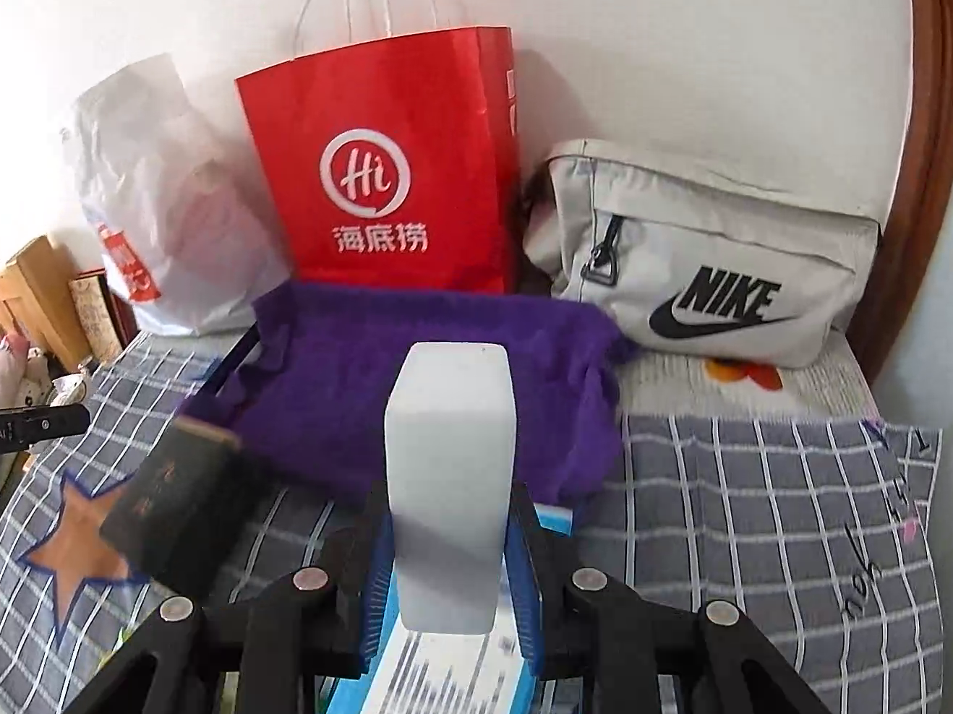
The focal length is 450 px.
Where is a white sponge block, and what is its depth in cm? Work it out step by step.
Location: (450, 416)
Edges: (388, 488), (510, 488)
Span in the image = 510 − 388 = 122 px
Physical span ≈ 2.9 cm
Distance from the camera = focal length × physical span ÷ span in the image = 450 × 2.9 ÷ 122 = 10.7 cm
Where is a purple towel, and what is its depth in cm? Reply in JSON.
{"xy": [305, 407], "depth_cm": 37.6}
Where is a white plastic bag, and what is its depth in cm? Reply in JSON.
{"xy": [189, 254], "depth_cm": 38.1}
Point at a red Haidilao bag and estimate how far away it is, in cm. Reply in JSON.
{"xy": [386, 146], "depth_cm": 33.1}
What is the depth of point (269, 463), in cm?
30.3
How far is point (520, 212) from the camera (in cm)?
41.8
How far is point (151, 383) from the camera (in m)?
0.43
